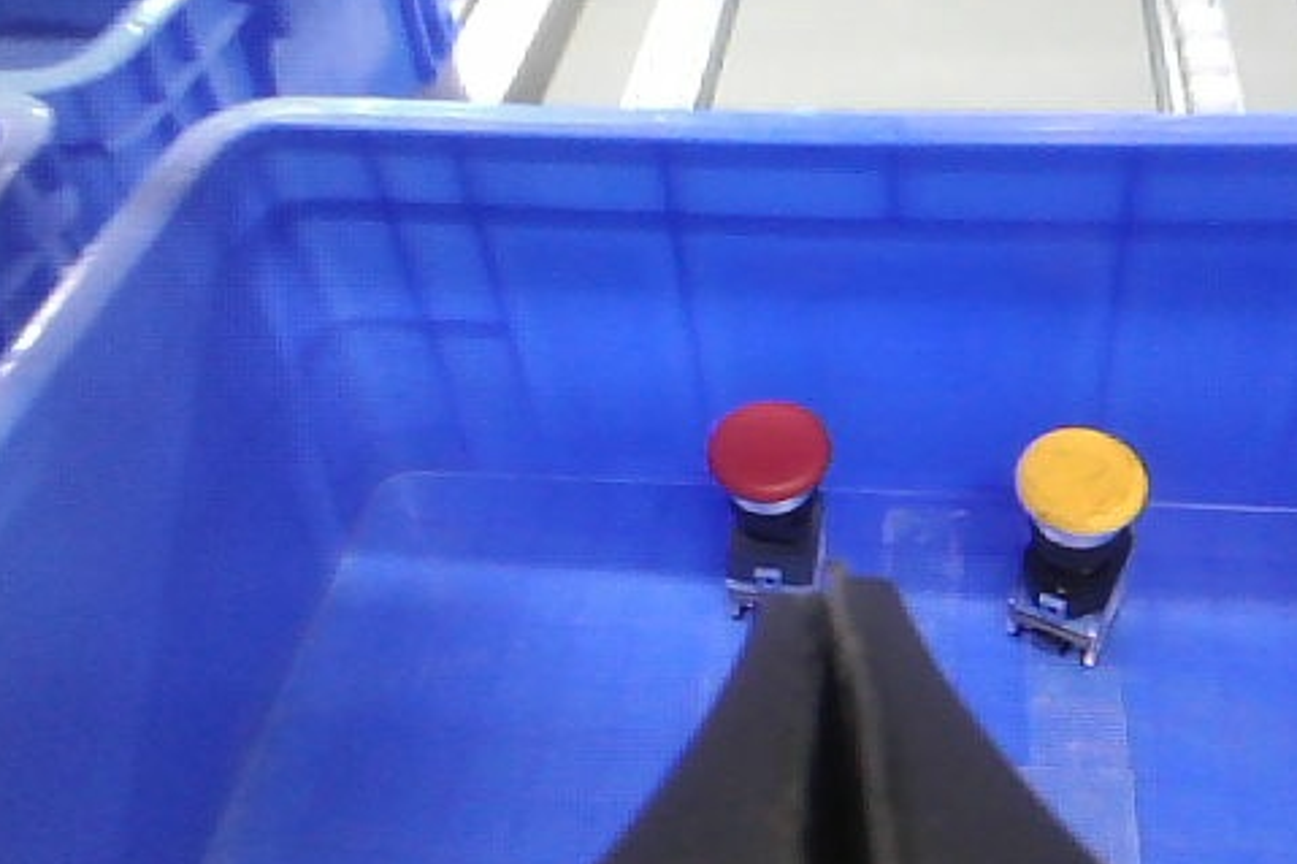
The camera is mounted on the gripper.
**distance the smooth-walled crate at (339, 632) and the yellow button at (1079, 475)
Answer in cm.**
25.0 centimeters

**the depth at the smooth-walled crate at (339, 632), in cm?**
44.4 centimeters

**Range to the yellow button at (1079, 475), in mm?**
383 millimeters

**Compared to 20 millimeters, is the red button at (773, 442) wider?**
Yes

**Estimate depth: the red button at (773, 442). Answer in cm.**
39.7 centimeters

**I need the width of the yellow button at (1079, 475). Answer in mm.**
37 millimeters

